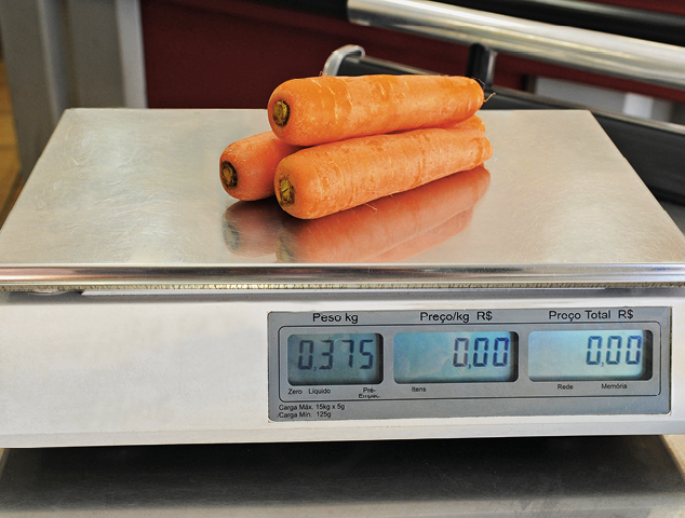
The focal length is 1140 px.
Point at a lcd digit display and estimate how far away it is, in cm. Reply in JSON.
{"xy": [590, 355], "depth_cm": 59.8}
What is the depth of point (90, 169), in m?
0.694
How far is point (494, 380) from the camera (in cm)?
59.7
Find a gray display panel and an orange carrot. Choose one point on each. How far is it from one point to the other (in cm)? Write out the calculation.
Gray display panel: pixel (467, 363), depth ≈ 59.5 cm
Orange carrot: pixel (368, 106), depth ≈ 67.2 cm
Gap across the image ≈ 15.2 cm
Depth gap = 67.2 - 59.5 = 7.7 cm
Distance = sqrt(gap across the image^2 + depth gap^2) = sqrt(15.2^2 + 7.7^2) = 17.0 cm
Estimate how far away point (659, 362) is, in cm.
59.9
